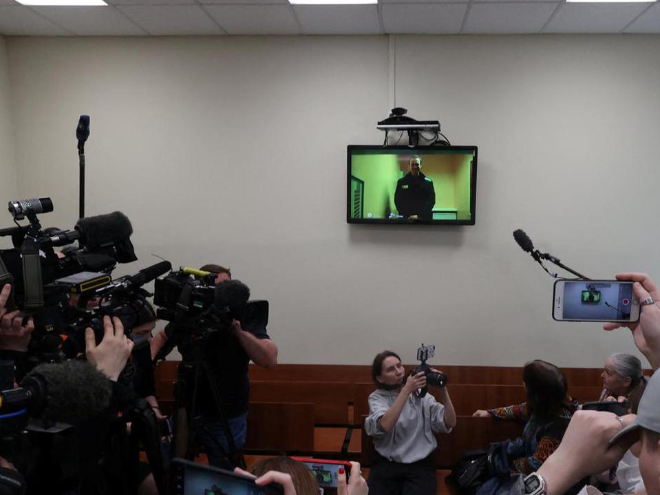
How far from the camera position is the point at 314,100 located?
4.25m

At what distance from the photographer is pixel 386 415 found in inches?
100

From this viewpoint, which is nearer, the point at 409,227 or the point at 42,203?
the point at 42,203

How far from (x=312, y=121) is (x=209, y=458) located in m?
2.82

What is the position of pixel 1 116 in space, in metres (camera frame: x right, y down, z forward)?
(-2.62, -1.04, 4.55)

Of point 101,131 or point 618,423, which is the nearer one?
point 618,423

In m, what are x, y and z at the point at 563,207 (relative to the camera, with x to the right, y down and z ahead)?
(1.95, -0.33, 3.92)

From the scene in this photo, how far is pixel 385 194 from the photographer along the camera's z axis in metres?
4.12

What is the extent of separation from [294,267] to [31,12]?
103 inches

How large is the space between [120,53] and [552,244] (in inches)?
153

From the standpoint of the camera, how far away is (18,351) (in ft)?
6.43

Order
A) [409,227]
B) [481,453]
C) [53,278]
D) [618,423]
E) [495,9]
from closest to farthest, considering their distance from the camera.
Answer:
[618,423], [53,278], [481,453], [495,9], [409,227]

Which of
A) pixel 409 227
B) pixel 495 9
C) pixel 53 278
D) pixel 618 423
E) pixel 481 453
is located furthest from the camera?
pixel 409 227

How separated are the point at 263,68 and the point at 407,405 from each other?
3014mm

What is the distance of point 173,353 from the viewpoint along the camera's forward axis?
180 inches

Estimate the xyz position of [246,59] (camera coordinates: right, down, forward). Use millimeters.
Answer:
(-643, -1519, 4331)

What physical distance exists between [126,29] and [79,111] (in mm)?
799

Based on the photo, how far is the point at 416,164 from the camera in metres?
4.05

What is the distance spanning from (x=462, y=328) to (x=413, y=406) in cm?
160

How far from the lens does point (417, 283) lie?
4.16 metres

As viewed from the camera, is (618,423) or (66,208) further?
(66,208)

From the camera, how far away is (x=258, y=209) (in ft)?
14.3

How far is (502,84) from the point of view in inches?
157
